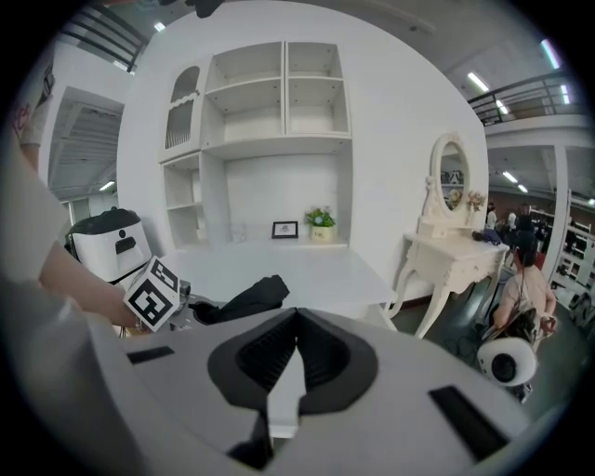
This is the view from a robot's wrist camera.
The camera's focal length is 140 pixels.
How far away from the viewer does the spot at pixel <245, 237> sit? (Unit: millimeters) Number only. 861
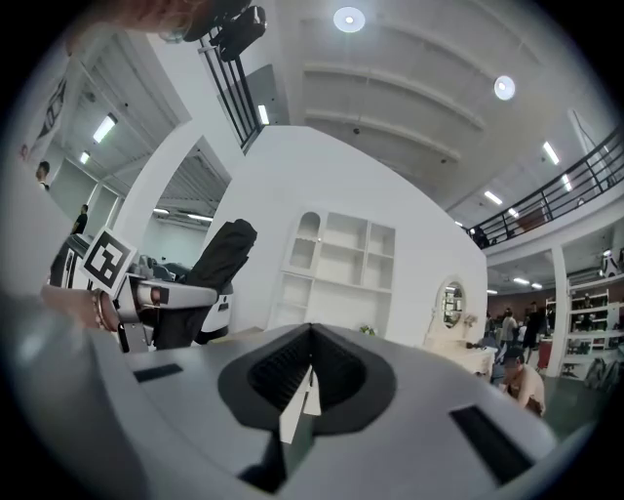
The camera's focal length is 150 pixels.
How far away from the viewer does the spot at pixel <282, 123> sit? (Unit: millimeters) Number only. 3830
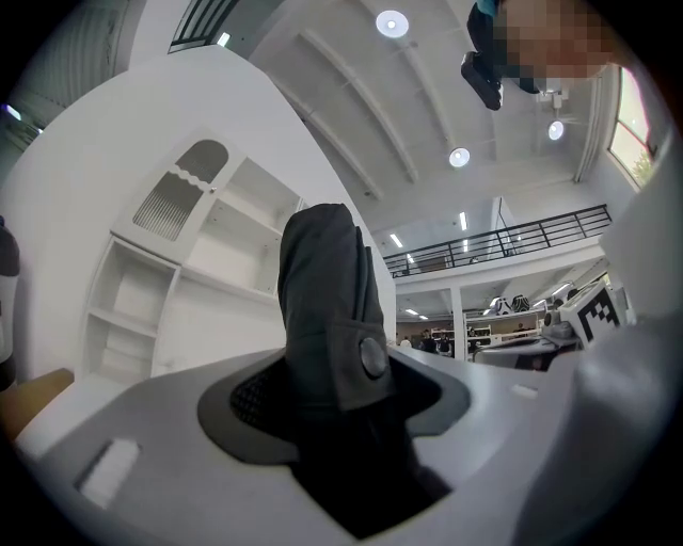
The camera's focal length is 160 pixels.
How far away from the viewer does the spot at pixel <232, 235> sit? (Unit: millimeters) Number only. 796
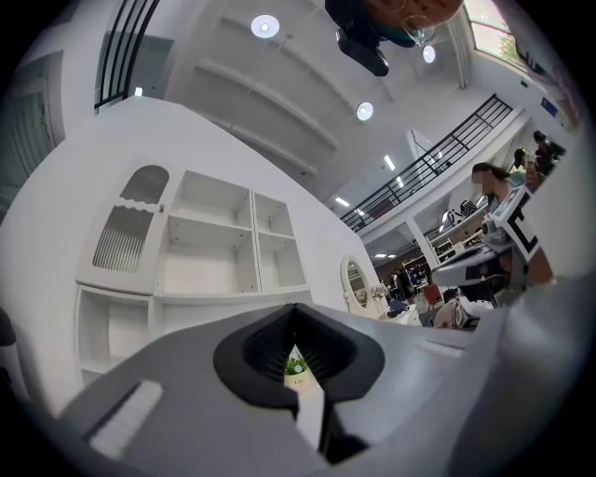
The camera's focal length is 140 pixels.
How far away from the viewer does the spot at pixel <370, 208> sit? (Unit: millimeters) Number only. 4438
